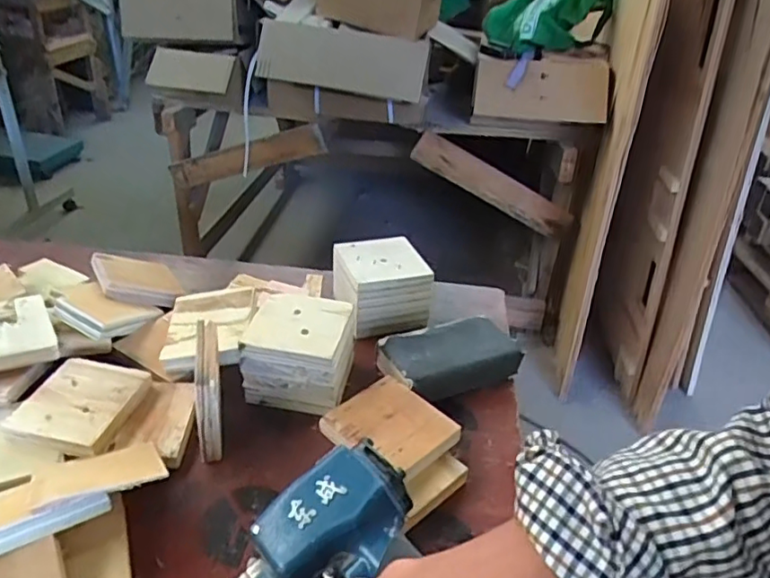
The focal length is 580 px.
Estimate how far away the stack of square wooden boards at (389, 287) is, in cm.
67.9
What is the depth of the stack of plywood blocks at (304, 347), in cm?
56.5
